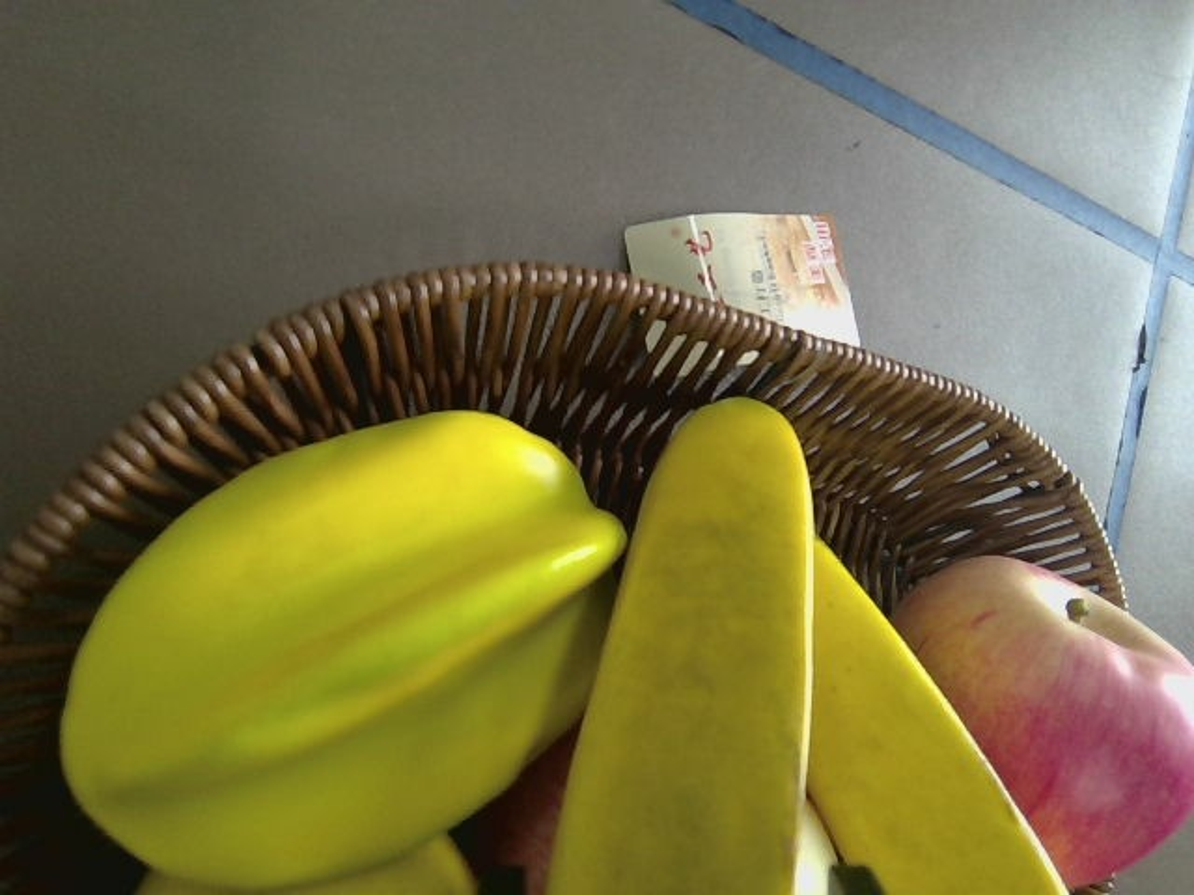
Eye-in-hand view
From the image, the width of the yellow starfruit is estimated at 0.07 m.
End to end, the yellow starfruit spans about 0.10 m.
From the viewpoint of this photo, the red apple is 0.20 m away.
